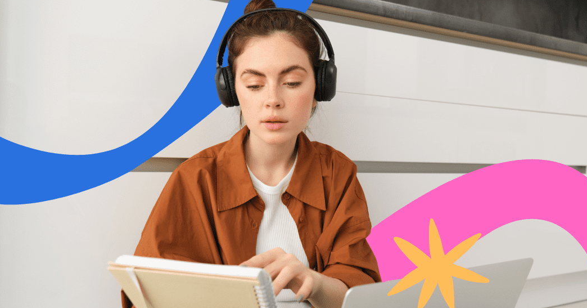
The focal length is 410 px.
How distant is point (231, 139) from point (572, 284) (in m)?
1.51

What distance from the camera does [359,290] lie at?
0.46m

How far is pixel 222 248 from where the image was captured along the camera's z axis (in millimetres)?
735

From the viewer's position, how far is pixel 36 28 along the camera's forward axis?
0.84m

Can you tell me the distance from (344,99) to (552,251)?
3.14 ft

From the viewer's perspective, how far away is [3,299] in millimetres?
834

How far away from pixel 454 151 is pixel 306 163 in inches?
26.6

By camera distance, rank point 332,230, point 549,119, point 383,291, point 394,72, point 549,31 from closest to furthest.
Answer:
1. point 383,291
2. point 332,230
3. point 394,72
4. point 549,119
5. point 549,31

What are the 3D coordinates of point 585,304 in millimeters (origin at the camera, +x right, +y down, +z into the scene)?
(1131, 585, 1584)

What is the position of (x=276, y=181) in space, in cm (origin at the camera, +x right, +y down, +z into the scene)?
(-3, 5, 81)

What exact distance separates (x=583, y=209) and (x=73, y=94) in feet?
5.36

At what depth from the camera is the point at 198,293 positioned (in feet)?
1.49

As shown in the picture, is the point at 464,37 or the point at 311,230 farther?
the point at 464,37

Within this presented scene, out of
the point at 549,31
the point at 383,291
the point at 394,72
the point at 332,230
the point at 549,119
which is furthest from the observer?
the point at 549,31

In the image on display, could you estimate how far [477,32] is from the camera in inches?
49.5

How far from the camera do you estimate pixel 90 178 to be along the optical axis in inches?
35.3

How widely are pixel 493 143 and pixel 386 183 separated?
1.44 ft

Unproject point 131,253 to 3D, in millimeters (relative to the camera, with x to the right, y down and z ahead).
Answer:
(-368, 227, 926)

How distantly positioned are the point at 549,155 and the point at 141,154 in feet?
4.38

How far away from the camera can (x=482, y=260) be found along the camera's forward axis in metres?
1.33

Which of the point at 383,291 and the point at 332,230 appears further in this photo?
the point at 332,230

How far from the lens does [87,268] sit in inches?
35.3

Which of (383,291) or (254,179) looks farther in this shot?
(254,179)
